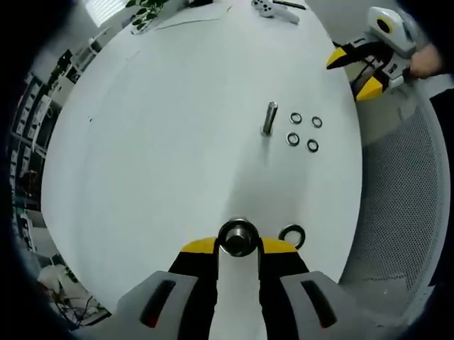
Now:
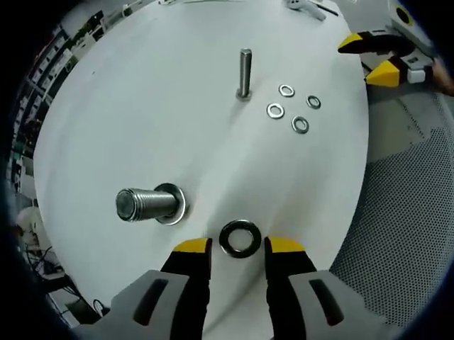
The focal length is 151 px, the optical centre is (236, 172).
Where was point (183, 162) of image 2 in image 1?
[236, 197]
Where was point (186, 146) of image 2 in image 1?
[235, 184]
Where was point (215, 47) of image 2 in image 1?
[220, 81]
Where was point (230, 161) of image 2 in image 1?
[272, 188]
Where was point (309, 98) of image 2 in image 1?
[313, 119]
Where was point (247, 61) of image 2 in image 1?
[274, 111]
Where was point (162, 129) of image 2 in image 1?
[206, 173]
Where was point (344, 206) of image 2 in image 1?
[352, 195]
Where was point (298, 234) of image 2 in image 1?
[327, 224]
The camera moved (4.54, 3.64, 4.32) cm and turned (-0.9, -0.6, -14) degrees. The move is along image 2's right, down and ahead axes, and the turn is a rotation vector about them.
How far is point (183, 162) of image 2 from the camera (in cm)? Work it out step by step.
In image 1: (236, 197)
Lens distortion: small
Corrected for the turn = (236, 197) rotated by (0.9, 0.6, 14) degrees = (232, 194)
Shift in x = 232 − 183 = 49 px
Pixels from centre = 232 − 236 = -4 px
Depth = (focal length × move right − pixels from centre × move ahead) / shift = (151 × 4.54 − (-4) × 4.32) / 49 = (685.54 − (-17.28)) / 49 = 702.82 / 49 = 14.3 cm
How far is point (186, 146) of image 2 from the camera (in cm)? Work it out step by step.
In image 1: (235, 184)
Lens distortion: small
Corrected for the turn = (235, 184) rotated by (0.9, 0.6, 14) degrees = (234, 181)
Shift in x = 234 − 186 = 48 px
Pixels from centre = 234 − 236 = -2 px
Depth = (focal length × move right − pixels from centre × move ahead) / shift = (151 × 4.54 − (-2) × 4.32) / 48 = (685.54 − (-8.64)) / 48 = 694.18 / 48 = 14.5 cm
